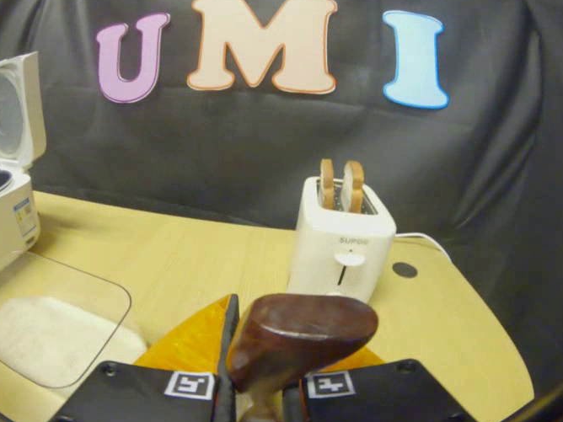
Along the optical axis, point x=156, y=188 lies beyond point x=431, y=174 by thirteen centimetres.
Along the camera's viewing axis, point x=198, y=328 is ten centimetres out.
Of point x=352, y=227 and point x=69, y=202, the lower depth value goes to point x=352, y=227.
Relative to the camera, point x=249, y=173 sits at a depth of sixty-four centimetres.
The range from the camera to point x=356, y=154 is fifty-eight centimetres.
